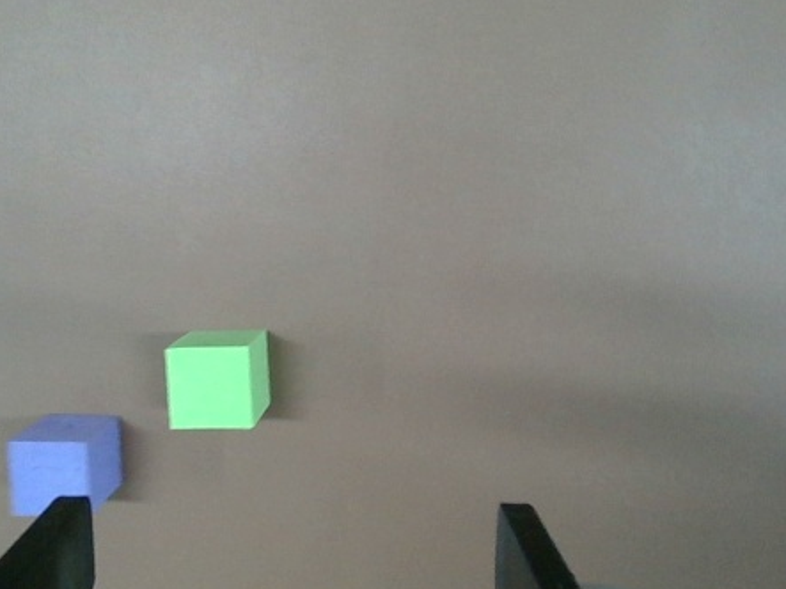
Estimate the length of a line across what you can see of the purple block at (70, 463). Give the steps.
True size ≈ 8.1 cm
Opposite edges: (10, 466), (120, 462)
Size in pixels = √((120 - 10)² + (466 - 462)²) = 110 px
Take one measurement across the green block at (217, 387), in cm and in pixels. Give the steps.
True size ≈ 7.0 cm
Opposite edges: (217, 332), (217, 428)
Size in pixels = 428 - 332 = 96 px
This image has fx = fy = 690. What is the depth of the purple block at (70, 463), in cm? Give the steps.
Depth = focal length × true size / size in pixels = 690 × 8.1 / 110 = 50.8 cm
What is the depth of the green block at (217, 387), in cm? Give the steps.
Depth = focal length × true size / size in pixels = 690 × 7.0 / 96 = 50.3 cm
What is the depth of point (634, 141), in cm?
49.9
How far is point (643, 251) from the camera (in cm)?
50.9
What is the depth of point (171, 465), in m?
0.57
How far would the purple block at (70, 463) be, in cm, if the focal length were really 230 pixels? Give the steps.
Depth = focal length × true size / size in pixels = 230 × 8.1 / 110 = 16.9 cm
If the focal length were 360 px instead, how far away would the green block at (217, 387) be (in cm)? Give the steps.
Depth = focal length × true size / size in pixels = 360 × 7.0 / 96 = 26.2 cm
